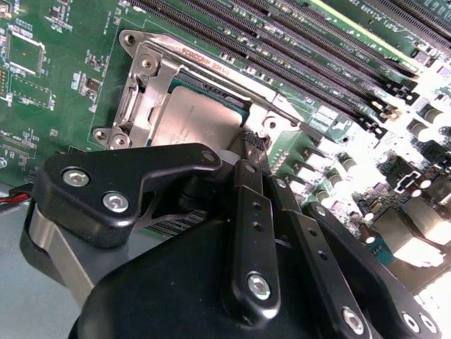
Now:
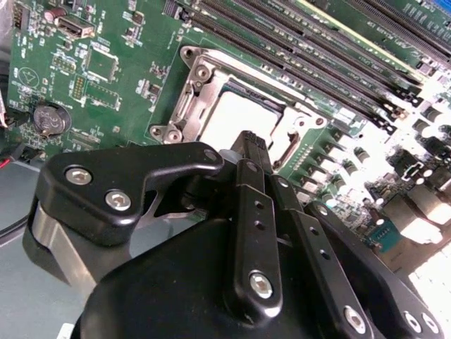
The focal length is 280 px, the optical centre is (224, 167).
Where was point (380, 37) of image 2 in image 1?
[365, 18]
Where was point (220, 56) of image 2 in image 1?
[168, 42]
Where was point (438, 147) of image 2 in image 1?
[438, 153]
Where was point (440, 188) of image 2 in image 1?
[440, 202]
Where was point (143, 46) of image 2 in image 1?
[73, 30]
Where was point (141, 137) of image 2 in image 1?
[83, 142]
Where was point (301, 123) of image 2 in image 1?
[272, 125]
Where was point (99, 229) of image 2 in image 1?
on the gripper
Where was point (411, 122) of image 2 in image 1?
[404, 123]
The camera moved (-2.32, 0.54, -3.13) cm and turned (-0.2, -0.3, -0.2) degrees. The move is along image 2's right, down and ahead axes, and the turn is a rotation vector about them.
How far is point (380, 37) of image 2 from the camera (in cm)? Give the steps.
In image 1: (365, 18)
Lens distortion: small
Without the rotation = (365, 18) rotated by (0.2, 0.3, 0.2) degrees = (368, 17)
Disparity in y = 17 − 37 = -20 px
Pixels from centre = 17 − 167 = -150 px
Depth = (focal length × move down − pixels from centre × move ahead) ÷ disparity = (280 × 0.54 − (-150) × (-3.13)) ÷ (-20) = (151.2 − 469.5) ÷ (-20) = -318.3 ÷ (-20) = 15.9 cm
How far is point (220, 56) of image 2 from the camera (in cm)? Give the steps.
In image 1: (168, 42)
Lens distortion: small
Without the rotation = (168, 42) rotated by (0.2, 0.3, 0.2) degrees = (170, 41)
Disparity in x = 170 − 220 = -50 px
Pixels from centre = 170 − 224 = -54 px
Depth = (focal length × move right − pixels from centre × move ahead) ÷ disparity = (280 × (-2.32) − (-54) × (-3.13)) ÷ (-50) = (-649.6 − 169.02) ÷ (-50) = -818.62 ÷ (-50) = 16.4 cm
